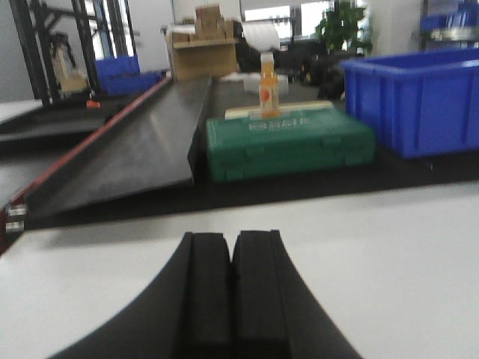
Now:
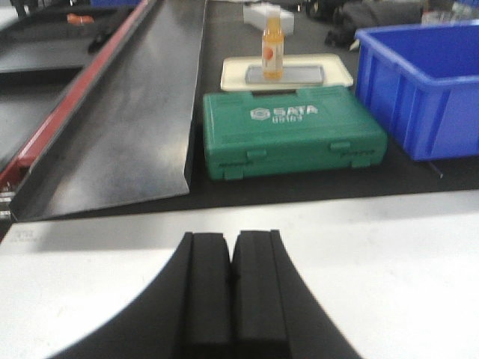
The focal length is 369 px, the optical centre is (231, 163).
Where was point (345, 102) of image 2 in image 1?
[335, 116]
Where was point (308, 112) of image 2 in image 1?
[301, 123]
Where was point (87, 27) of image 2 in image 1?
[103, 108]
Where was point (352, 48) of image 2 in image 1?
[342, 98]
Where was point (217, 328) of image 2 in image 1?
on the gripper
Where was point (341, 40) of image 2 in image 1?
[332, 92]
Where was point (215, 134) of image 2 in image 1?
[216, 140]
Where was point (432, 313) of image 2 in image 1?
[435, 263]
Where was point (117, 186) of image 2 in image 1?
[126, 184]
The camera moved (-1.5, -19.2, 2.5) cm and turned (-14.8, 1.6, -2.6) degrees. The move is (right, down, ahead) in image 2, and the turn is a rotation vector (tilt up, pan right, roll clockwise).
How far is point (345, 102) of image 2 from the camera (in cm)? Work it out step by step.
In image 1: (335, 116)
Lens distortion: small
Corrected for the turn = (335, 116) rotated by (14.8, -1.6, 2.6) degrees = (335, 19)
Parallax in y = 19 - 102 = -83 px
Pixels from centre = 19 - 163 = -144 px
Depth = (focal length * move down - pixels from centre * move ahead) / parallax = (369 * (-19.2) - (-144) * 2.5) / (-83) = (-7084.8 - (-360)) / (-83) = -6724.8 / (-83) = 81.0 cm
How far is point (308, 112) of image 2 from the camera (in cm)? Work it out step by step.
In image 1: (301, 123)
Lens distortion: small
Corrected for the turn = (301, 123) rotated by (14.8, -1.6, 2.6) degrees = (299, 25)
Parallax in y = 25 - 112 = -87 px
Pixels from centre = 25 - 163 = -138 px
Depth = (focal length * move down - pixels from centre * move ahead) / parallax = (369 * (-19.2) - (-138) * 2.5) / (-87) = (-7084.8 - (-345)) / (-87) = -6739.8 / (-87) = 77.5 cm
